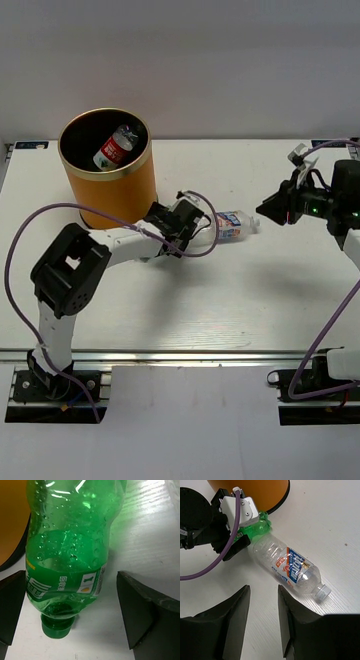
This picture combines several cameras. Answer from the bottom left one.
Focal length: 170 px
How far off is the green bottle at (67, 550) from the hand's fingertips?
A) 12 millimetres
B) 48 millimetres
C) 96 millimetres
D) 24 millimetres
B
